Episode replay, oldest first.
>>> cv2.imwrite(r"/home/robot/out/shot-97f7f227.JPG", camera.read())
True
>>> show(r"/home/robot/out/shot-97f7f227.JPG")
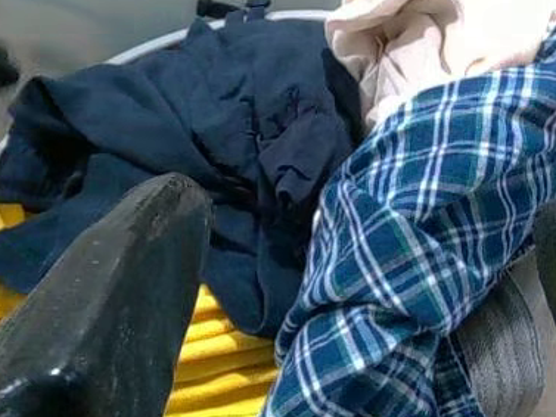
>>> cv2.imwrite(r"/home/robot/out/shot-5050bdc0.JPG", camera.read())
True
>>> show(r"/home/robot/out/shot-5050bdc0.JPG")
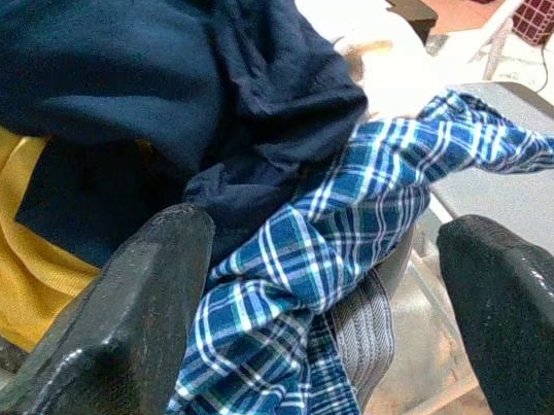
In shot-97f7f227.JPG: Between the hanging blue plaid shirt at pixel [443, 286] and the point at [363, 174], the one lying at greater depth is the point at [363, 174].
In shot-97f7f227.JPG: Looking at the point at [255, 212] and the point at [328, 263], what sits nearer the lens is the point at [328, 263].
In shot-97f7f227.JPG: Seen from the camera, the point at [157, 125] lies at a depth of thirty-three centimetres.
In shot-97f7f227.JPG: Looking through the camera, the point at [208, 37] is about thirty-seven centimetres away.
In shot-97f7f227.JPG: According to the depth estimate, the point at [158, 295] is eight centimetres from the camera.
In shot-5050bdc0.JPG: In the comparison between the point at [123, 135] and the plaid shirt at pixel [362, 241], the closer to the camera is the point at [123, 135].
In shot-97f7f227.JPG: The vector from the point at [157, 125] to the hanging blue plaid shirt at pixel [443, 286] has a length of twenty-one centimetres.
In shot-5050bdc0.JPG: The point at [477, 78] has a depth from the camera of seventy-seven centimetres.
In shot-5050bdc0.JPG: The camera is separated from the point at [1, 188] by eighteen centimetres.
